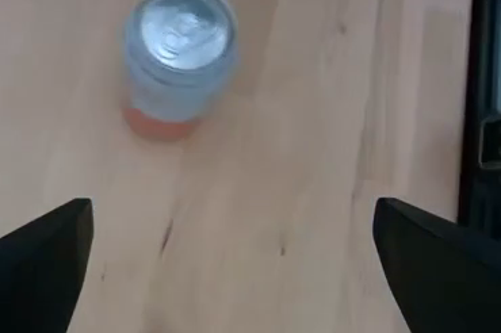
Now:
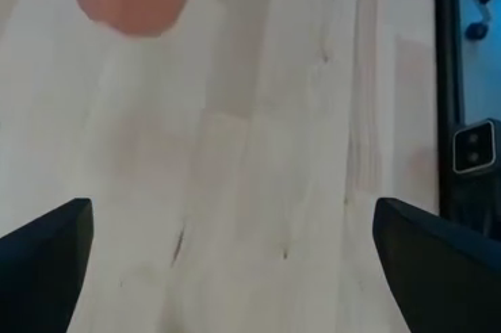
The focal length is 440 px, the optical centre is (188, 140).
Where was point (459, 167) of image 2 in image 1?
[486, 160]
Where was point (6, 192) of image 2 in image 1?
out of view
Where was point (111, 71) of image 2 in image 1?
[99, 38]
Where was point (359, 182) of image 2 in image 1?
[371, 173]
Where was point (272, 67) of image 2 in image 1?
[282, 38]
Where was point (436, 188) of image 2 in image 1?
[457, 182]
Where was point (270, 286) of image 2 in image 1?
[264, 284]
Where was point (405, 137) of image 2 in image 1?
[427, 123]
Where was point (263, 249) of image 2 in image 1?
[259, 244]
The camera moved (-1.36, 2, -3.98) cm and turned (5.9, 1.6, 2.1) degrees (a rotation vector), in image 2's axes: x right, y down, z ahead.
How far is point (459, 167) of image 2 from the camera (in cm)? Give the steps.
In image 1: (486, 160)
Lens distortion: small
With the camera's turn undone = (486, 160) rotated by (-5.9, -1.6, -2.1) degrees = (472, 194)
Disparity in y = 194 − 167 = 27 px
Pixels from centre = 194 − 140 = 54 px
Depth = (focal length × move down − pixels from centre × move ahead) / disparity = (440 × 2 − 54 × (-3.98)) / 27 = (880 − (-214.92)) / 27 = 1094.92 / 27 = 40.6 cm
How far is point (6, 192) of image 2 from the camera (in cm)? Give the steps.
In image 1: out of view, so can't triangulate
Depth ≈ 34.1 cm
